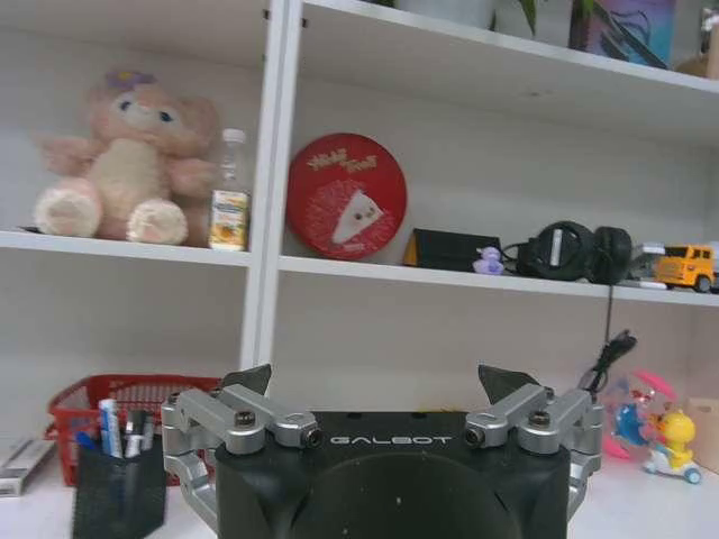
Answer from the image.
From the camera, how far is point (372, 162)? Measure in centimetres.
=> 74.8 centimetres
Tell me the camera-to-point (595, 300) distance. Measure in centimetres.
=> 93.7 centimetres
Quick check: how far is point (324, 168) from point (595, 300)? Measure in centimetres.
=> 64.4 centimetres
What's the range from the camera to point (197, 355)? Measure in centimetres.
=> 77.3 centimetres
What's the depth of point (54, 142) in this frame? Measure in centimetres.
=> 61.7 centimetres
